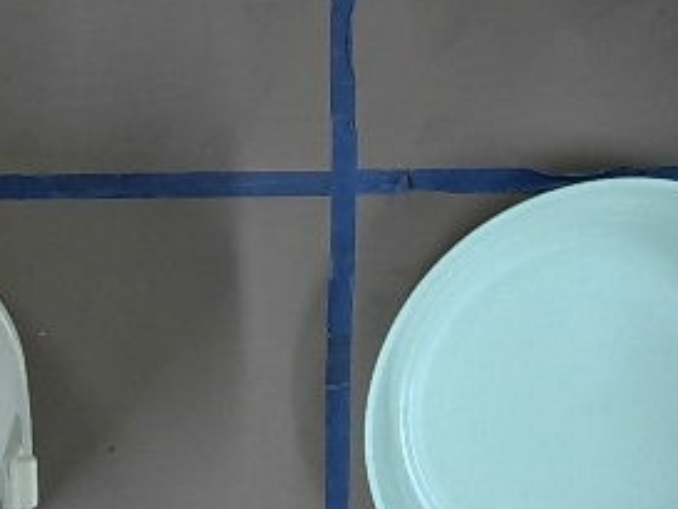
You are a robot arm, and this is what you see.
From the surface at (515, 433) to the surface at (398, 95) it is 15 cm.
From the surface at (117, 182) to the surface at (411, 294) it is 12 cm.
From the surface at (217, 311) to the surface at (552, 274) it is 13 cm.
